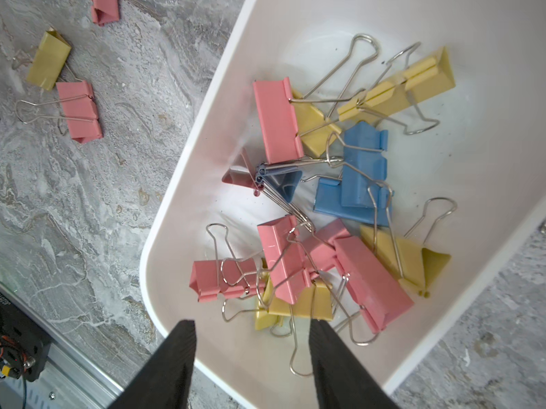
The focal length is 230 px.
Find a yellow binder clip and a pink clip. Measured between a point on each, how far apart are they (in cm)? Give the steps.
Yellow binder clip: at (423, 262), depth ≈ 13.6 cm
Pink clip: at (273, 93), depth ≈ 14.7 cm
Gap in the image plane ≈ 13.2 cm
Depth gap = 14.7 - 13.6 = 1.1 cm
Total distance = √(gap in the image plane² + depth gap²) = √(13.2² + 1.1²) = 13.2 cm
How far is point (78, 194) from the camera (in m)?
0.25
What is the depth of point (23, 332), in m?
0.29
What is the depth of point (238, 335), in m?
0.18
